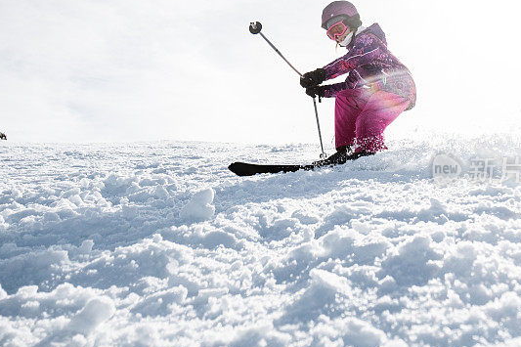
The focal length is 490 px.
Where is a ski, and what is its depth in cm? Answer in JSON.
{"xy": [290, 167], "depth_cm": 279.5}
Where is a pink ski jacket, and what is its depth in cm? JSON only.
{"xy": [370, 67], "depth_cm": 307.1}
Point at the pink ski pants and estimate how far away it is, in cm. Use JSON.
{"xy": [365, 117], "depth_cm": 318.8}
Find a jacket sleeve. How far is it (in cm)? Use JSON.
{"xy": [352, 62], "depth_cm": 307.5}
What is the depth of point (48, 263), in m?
1.52
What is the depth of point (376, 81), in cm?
308.1
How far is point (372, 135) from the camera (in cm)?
317.3
